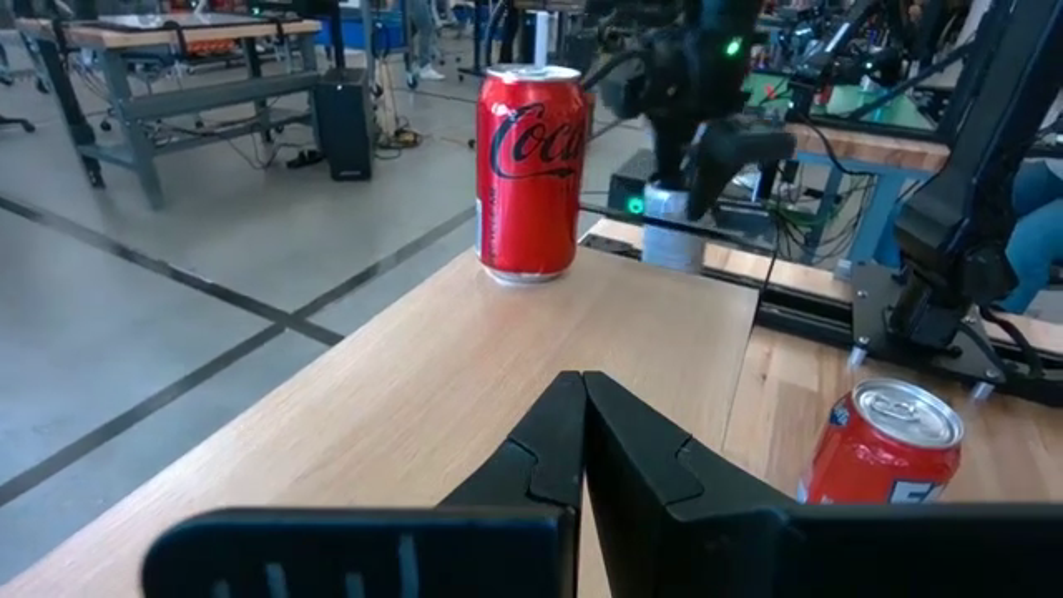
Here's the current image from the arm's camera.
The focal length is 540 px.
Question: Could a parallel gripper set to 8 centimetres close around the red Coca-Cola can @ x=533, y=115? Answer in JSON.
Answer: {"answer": true}

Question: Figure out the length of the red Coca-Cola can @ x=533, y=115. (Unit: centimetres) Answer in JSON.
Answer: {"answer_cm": 11.1}

